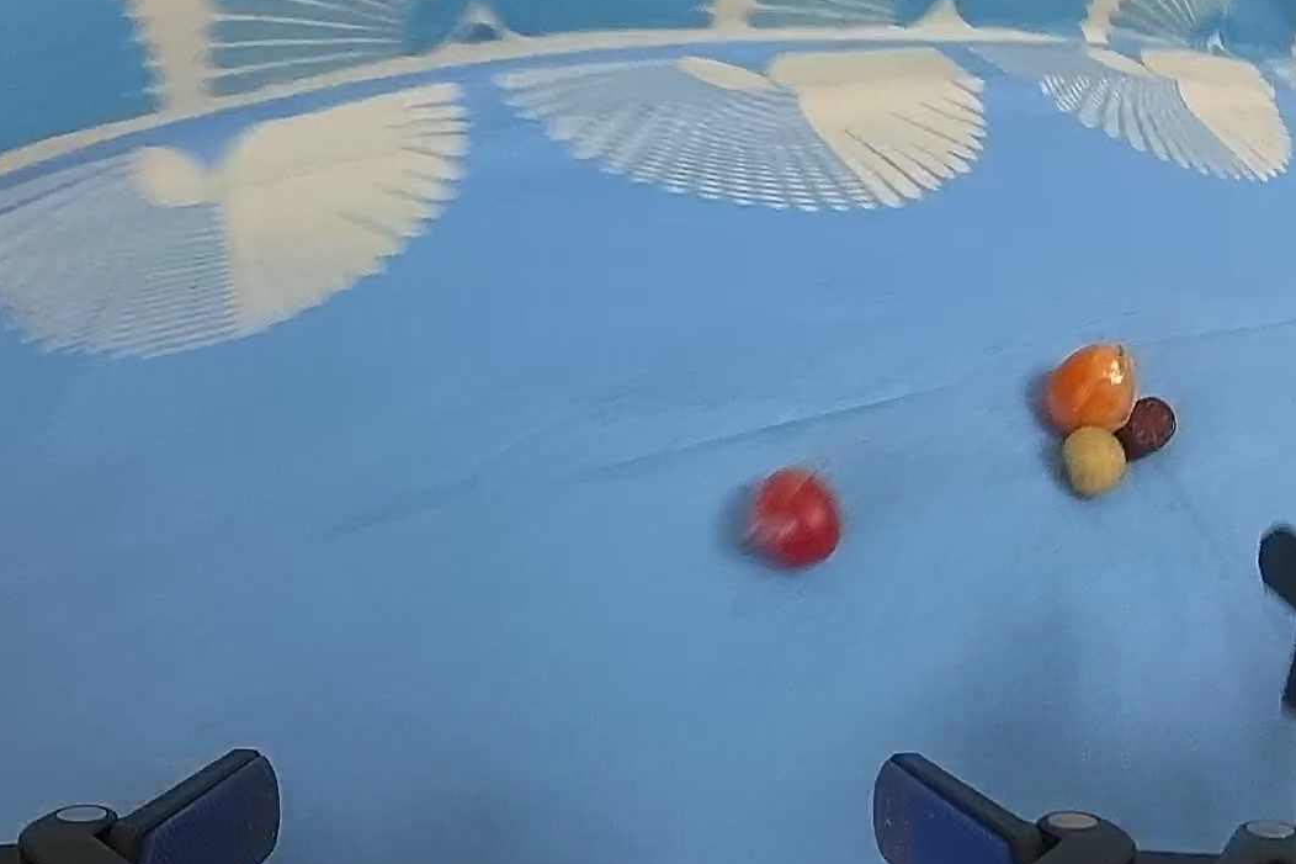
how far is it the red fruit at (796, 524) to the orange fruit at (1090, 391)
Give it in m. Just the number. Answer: 0.138
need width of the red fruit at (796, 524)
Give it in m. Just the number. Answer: 0.029
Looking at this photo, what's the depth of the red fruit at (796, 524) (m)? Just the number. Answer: 0.287
